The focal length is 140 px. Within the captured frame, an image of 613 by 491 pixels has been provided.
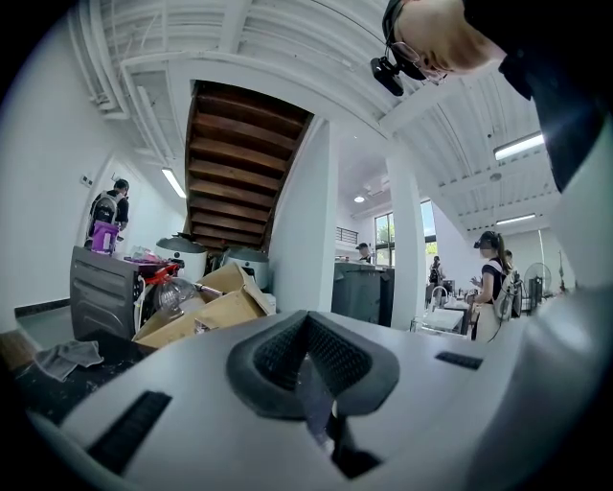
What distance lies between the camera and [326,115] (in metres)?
1.090

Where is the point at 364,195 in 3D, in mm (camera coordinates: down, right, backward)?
(-2216, 2636, -6140)

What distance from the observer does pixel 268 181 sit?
5.674 feet

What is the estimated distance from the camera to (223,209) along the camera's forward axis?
1.877m

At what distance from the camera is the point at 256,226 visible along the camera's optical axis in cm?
227.0

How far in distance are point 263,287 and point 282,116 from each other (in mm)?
1794

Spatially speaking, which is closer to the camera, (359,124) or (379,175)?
(359,124)

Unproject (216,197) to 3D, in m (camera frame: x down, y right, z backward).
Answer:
(-0.652, -1.249, -1.780)

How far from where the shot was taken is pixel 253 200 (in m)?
1.861

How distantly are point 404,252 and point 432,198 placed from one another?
1848 mm

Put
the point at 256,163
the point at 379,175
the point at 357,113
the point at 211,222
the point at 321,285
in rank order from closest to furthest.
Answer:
the point at 321,285 → the point at 357,113 → the point at 256,163 → the point at 211,222 → the point at 379,175

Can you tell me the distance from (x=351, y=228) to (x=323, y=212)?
20.486 feet

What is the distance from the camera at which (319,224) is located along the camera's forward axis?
1.028 meters

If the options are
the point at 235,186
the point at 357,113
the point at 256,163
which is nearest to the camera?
the point at 357,113

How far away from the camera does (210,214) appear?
77.45 inches

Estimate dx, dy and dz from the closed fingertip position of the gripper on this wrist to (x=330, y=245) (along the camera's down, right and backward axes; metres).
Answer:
(-0.045, 0.154, -0.837)

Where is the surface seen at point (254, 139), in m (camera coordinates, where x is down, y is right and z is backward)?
(-1.133, -0.566, -1.322)

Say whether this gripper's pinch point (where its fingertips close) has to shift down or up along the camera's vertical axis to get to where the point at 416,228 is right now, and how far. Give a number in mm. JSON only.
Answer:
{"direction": "up", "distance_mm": 190}

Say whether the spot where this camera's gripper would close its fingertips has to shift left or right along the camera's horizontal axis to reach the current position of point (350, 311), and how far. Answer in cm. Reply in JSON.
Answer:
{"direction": "right", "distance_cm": 31.9}

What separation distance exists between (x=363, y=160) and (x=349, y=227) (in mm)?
3307

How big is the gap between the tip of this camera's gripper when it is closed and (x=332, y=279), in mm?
846

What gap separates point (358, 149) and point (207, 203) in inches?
166.45

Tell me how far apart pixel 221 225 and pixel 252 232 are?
19.76 inches

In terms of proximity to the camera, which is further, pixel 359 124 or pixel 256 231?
pixel 256 231

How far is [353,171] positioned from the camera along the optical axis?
188.81 inches

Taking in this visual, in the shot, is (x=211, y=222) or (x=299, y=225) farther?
(x=211, y=222)

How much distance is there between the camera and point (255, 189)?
1840 millimetres
